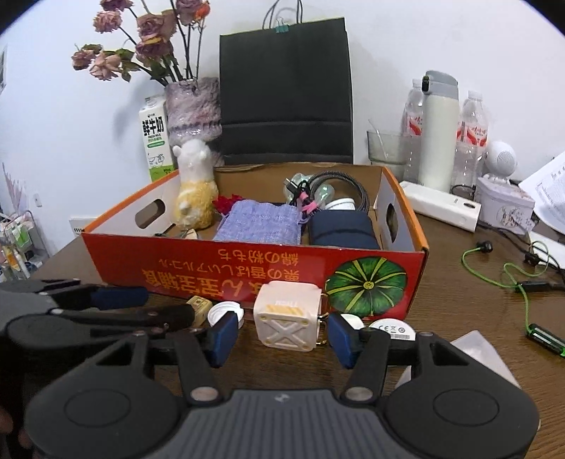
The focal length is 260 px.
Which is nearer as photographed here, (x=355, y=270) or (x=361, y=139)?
(x=355, y=270)

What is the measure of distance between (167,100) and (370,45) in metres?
0.447

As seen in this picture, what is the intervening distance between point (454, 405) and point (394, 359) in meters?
0.041

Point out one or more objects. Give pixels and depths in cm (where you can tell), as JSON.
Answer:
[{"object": "red cardboard box", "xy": [212, 268], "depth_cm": 19.9}, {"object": "milk carton", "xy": [155, 141], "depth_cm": 53.0}, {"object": "green cable", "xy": [507, 272]}, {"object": "cream cube", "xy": [286, 318], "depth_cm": 16.5}, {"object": "black paper bag", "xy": [286, 92], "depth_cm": 40.7}, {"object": "clear plastic box", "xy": [477, 353]}]

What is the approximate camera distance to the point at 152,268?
21.7 centimetres

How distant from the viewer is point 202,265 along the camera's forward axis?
19.9 cm

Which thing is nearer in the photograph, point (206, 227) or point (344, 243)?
point (344, 243)

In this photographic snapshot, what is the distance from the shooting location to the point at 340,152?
436 millimetres

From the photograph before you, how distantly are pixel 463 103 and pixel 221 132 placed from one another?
515 mm

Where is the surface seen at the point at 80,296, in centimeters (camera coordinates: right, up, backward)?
(-15.3, -3.1, -15.2)

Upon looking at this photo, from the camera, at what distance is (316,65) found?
1.191ft

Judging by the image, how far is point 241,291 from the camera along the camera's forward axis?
20.7 cm

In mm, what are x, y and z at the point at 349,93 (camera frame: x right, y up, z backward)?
(111, 271, -372)

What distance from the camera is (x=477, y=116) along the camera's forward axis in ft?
1.216

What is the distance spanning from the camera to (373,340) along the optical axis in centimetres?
8.7

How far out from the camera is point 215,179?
0.402m

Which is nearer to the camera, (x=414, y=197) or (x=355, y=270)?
(x=355, y=270)

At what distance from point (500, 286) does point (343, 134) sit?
13.58 inches
